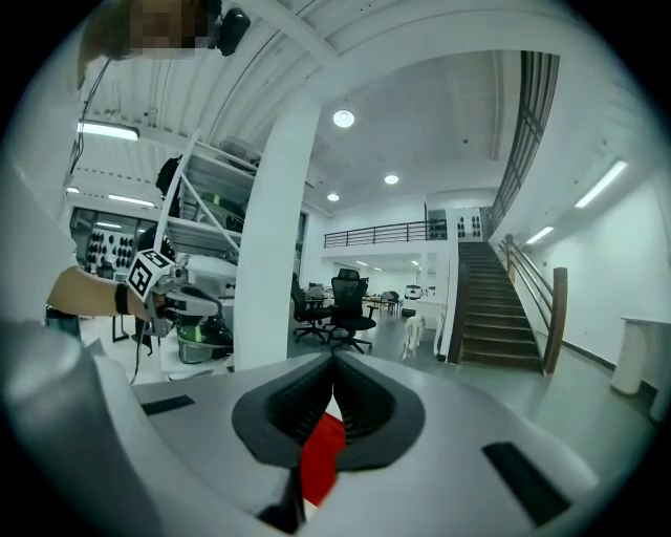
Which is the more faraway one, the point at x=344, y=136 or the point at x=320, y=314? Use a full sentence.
Checking the point at x=344, y=136 against the point at x=320, y=314, the farther from the camera turns out to be the point at x=344, y=136.
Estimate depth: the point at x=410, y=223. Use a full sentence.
The camera is separated from the point at x=410, y=223 by 5.74 m.
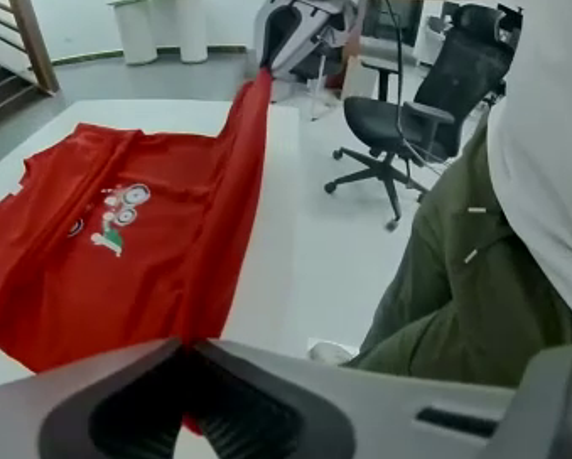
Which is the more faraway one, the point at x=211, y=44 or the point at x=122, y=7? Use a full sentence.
Checking the point at x=211, y=44 against the point at x=122, y=7, the farther from the camera turns out to be the point at x=211, y=44.
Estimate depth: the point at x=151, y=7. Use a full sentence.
The camera is separated from the point at x=151, y=7 by 2.00 m.
